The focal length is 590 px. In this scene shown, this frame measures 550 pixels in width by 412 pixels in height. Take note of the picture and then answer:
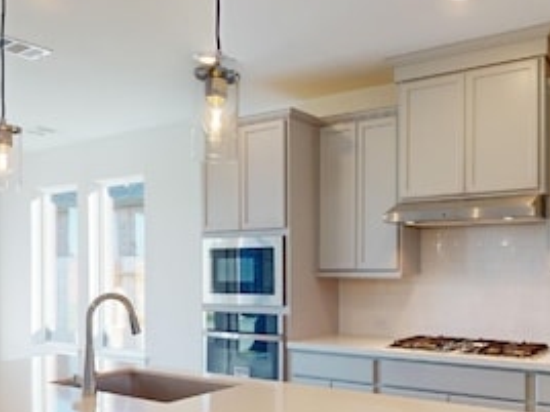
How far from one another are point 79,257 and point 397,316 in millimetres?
3770

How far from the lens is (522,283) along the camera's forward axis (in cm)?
350

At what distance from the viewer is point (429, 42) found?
346 centimetres

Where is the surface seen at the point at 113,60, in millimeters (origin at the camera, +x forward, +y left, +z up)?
(4070, 991, 902)

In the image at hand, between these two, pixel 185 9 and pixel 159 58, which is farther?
pixel 159 58

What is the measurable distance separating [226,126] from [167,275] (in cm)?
349

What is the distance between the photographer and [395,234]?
12.3ft

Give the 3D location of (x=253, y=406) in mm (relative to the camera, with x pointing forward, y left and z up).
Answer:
(1918, 65, -672)

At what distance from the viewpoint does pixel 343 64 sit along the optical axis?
392 centimetres

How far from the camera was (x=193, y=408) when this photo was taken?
1.88 m

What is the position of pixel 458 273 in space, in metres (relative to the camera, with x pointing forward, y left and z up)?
(3.78, -1.24, -0.46)

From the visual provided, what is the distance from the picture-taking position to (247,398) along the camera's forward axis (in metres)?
2.04

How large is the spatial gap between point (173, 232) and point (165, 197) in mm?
341

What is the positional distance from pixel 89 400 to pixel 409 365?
75.1 inches

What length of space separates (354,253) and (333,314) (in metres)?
0.60

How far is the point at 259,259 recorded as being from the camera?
4.10m

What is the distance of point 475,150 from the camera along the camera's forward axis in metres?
3.35

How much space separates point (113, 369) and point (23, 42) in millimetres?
2113

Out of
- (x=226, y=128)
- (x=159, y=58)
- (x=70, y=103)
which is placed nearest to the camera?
(x=226, y=128)

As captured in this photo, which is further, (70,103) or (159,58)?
(70,103)

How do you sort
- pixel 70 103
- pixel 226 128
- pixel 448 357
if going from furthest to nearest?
pixel 70 103 > pixel 448 357 > pixel 226 128

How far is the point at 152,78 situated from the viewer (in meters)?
4.43

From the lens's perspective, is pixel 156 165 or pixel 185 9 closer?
pixel 185 9
